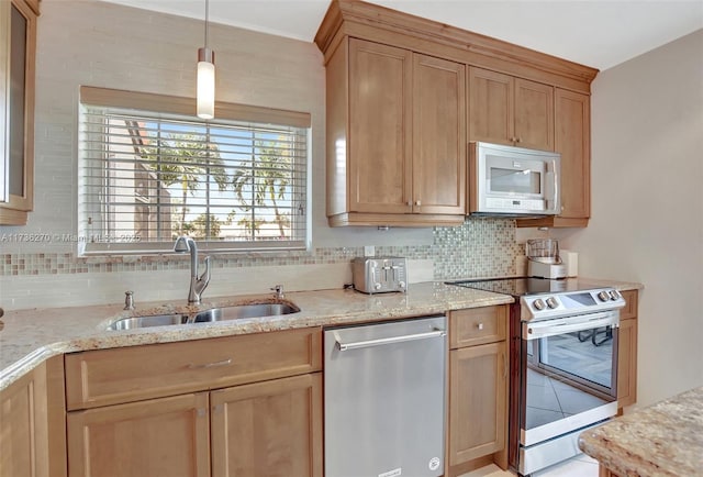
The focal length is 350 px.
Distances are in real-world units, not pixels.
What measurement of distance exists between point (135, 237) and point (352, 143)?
1.26 meters

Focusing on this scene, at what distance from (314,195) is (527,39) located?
5.37 feet

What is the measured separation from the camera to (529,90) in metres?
2.39

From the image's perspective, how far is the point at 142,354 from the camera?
129 centimetres

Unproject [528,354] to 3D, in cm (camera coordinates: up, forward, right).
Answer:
(-62, 187, 94)

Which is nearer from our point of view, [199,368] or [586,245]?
[199,368]

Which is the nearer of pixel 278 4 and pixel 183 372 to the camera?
pixel 183 372

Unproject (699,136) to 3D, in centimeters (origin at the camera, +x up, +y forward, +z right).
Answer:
(61, 209, 207)

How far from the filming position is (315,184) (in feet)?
7.19

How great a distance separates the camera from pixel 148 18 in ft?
6.12

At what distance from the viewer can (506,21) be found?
1.99 meters

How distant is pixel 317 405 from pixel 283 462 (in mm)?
265

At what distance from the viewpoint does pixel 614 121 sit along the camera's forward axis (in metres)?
2.52

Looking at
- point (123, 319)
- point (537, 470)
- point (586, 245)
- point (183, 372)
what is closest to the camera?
point (183, 372)

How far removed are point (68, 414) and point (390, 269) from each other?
1.54 metres

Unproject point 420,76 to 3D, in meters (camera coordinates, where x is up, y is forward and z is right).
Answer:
(0.95, 2.05, 0.40)

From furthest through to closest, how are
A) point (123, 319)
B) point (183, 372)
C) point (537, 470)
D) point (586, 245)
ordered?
point (586, 245)
point (537, 470)
point (123, 319)
point (183, 372)

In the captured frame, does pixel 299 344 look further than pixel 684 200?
No

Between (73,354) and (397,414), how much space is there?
52.5 inches

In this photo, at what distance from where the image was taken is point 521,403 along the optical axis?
1.88 metres

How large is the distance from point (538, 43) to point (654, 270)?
5.47 feet

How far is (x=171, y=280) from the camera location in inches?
74.3

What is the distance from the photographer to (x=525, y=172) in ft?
7.76
